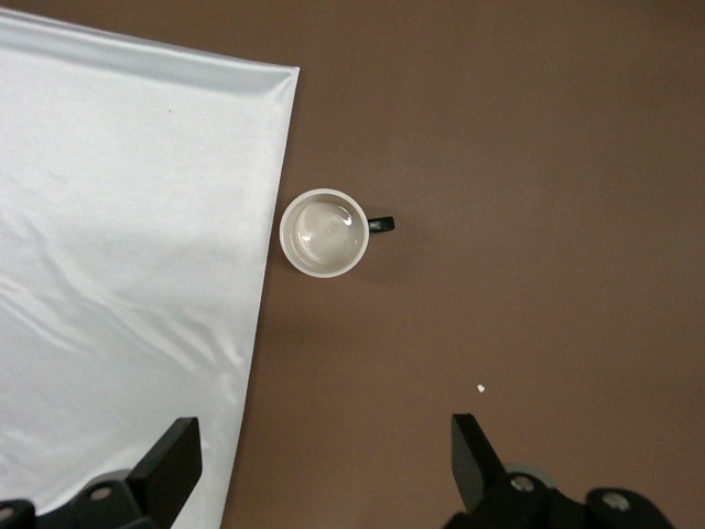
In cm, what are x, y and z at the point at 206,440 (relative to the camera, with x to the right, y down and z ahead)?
(-19.8, 23.2, 56.4)

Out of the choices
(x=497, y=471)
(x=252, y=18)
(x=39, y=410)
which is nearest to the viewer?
(x=497, y=471)

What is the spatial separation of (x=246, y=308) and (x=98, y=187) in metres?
0.24

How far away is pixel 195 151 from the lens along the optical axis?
533mm

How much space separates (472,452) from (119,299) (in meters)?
0.55

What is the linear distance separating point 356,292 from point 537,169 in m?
0.28

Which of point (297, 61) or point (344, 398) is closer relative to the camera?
point (297, 61)

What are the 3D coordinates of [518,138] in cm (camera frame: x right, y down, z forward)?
(20.5, -16.1, 53.3)

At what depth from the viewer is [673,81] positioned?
52.7 centimetres

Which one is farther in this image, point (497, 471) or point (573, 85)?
point (573, 85)

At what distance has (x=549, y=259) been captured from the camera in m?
0.55

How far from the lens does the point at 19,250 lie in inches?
21.34

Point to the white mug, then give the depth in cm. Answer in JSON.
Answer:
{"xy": [324, 231], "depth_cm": 54.3}

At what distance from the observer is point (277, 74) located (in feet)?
1.72

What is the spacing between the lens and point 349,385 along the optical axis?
22.11 inches

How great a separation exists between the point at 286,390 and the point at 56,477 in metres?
0.34

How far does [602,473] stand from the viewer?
574 mm

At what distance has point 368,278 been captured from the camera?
55.0cm
